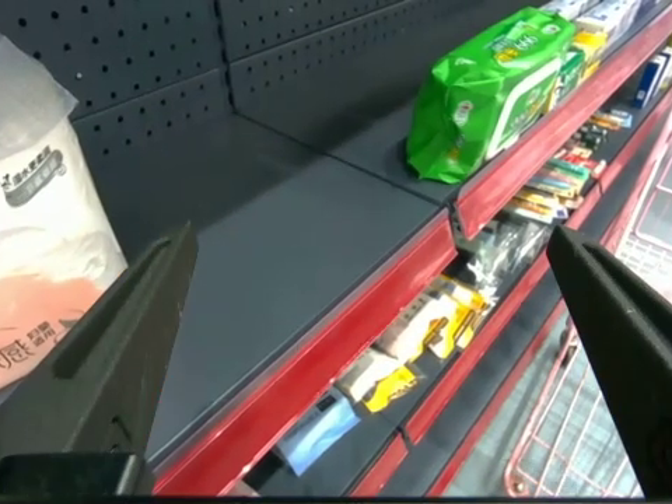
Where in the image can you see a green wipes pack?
(x=489, y=91)
